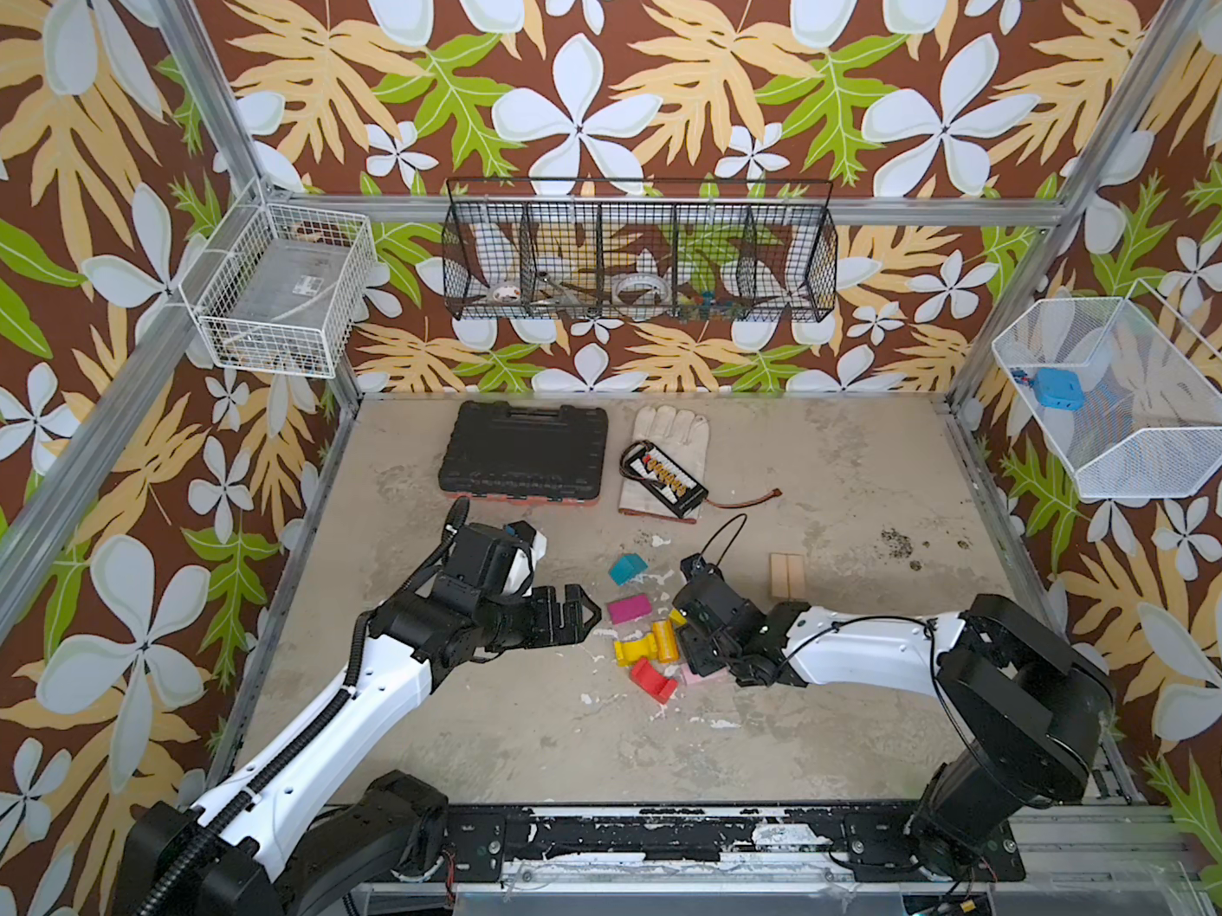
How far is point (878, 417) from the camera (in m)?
1.207
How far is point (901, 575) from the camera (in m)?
0.998
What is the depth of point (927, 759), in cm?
82.4
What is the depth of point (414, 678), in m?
0.525
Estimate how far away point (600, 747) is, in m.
0.833
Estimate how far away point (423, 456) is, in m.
1.137
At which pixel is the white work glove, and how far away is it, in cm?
(682, 436), 115.1 cm
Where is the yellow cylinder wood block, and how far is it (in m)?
(624, 651), 0.890 m
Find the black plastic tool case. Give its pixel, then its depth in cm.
(502, 451), 109.1 cm
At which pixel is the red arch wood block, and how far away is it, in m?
(643, 673), 0.873 m
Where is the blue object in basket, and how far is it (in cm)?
(1061, 388), 87.4 cm
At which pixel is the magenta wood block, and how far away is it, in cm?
(636, 606), 95.3 cm
